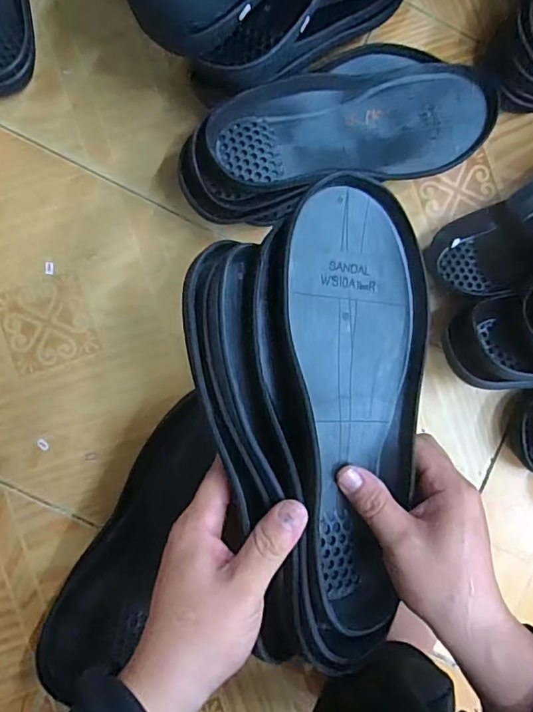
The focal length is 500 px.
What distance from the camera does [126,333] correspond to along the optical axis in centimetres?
49.1

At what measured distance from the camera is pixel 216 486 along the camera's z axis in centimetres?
30.4

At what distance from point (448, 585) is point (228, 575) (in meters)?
0.126

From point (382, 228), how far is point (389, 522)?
18.7cm

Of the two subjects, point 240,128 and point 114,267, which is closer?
point 240,128

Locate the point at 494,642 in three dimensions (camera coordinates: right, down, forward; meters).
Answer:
(0.128, 0.160, 0.282)

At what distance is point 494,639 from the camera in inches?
11.13

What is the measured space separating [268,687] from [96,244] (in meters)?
0.454

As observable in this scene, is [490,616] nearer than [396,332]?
Yes

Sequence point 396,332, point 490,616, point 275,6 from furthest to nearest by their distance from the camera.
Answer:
point 275,6, point 396,332, point 490,616

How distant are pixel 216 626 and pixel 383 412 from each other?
166 mm

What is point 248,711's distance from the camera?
18.98 inches

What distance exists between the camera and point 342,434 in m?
0.329

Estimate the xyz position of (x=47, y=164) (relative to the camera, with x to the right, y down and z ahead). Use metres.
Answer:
(-0.209, -0.182, 0.482)

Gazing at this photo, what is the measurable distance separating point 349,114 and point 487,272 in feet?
0.651

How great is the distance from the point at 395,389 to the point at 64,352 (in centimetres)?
31.3

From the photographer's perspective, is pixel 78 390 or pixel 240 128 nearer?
pixel 240 128

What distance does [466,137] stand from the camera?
17.78 inches

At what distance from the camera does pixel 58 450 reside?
1.575 feet

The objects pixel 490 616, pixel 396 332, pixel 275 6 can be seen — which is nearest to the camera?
pixel 490 616

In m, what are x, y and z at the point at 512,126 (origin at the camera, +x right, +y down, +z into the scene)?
(0.254, -0.237, 0.522)

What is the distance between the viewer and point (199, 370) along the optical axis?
0.972ft

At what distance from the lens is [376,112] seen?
457mm
